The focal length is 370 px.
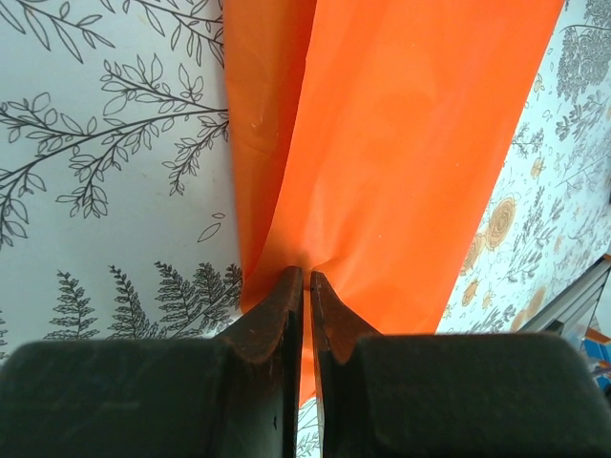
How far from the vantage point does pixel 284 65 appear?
117 millimetres

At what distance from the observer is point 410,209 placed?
18.3cm

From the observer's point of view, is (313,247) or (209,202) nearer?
(209,202)

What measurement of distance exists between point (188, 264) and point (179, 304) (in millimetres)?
14

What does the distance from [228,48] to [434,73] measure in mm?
100

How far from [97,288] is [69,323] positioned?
0.48 inches

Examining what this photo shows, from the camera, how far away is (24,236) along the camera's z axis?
0.09 m

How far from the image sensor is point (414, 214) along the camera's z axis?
18.7 centimetres

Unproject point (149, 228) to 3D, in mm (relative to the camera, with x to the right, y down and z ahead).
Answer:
(-45, 0, 110)

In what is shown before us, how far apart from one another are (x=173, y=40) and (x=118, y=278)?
2.68 inches

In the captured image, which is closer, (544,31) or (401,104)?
(401,104)

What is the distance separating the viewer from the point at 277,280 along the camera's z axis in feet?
0.46

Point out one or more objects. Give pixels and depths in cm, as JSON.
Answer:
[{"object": "paper", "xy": [401, 143], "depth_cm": 16.4}]

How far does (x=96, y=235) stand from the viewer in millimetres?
101

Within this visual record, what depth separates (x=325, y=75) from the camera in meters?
0.13

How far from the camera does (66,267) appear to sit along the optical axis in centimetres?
9.9

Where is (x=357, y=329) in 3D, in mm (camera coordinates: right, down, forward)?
(13, 23, 86)

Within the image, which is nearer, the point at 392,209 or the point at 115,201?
the point at 115,201
